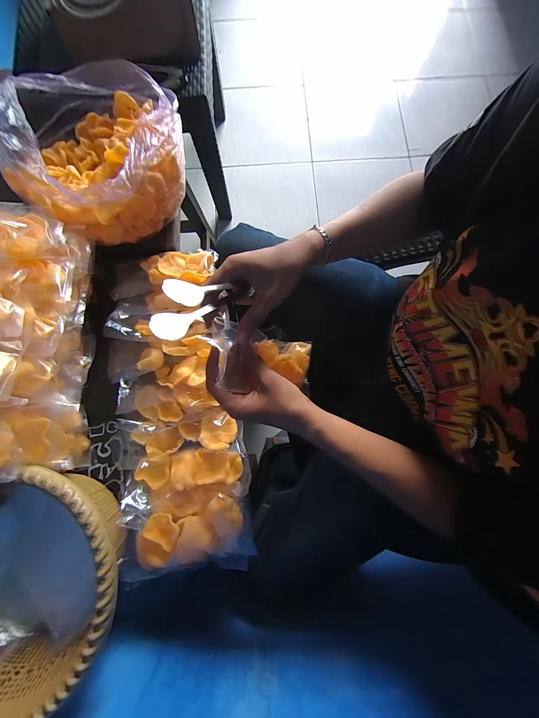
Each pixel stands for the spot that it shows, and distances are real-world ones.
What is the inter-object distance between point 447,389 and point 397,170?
3.757ft

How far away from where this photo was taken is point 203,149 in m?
0.677

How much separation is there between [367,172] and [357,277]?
908 mm

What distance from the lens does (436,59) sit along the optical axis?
1.025 m

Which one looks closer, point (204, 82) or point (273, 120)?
point (204, 82)

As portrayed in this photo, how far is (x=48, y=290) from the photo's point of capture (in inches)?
13.55

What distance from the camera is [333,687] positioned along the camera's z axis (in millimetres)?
336

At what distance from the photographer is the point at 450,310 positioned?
27.4 cm

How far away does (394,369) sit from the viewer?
377mm

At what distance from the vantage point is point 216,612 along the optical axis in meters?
0.447

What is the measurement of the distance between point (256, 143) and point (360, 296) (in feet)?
3.817

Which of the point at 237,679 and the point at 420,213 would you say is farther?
the point at 237,679

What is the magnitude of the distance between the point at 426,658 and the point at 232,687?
0.246m

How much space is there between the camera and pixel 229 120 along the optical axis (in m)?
1.040

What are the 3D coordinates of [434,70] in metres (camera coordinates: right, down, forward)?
(0.700, -1.234, 1.052)

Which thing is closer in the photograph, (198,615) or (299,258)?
(299,258)

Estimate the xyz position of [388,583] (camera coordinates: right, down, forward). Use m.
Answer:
(0.195, 0.366, 0.457)

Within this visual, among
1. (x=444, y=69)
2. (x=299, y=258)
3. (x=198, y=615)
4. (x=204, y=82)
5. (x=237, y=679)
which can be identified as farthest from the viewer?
(x=444, y=69)

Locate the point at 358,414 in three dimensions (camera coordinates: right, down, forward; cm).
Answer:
(15.3, 9.2, 45.9)

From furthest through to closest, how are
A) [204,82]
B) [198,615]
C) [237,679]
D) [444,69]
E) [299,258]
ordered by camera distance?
1. [444,69]
2. [204,82]
3. [198,615]
4. [237,679]
5. [299,258]

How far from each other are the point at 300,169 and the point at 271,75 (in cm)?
64.6

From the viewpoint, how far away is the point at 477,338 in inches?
10.62

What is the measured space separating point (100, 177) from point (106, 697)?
2.353ft
